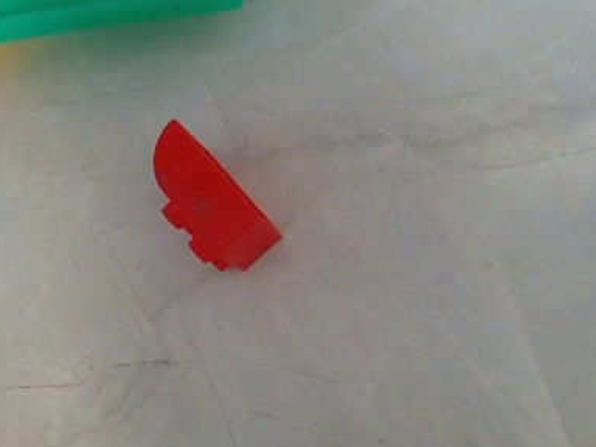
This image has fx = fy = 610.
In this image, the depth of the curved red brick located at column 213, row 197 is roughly 19.6cm.
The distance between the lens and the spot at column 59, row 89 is 26.0cm.
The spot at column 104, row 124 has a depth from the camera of 25.0cm.
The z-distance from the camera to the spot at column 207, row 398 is 21.2cm.
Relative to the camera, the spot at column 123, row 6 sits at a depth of 22.3cm.
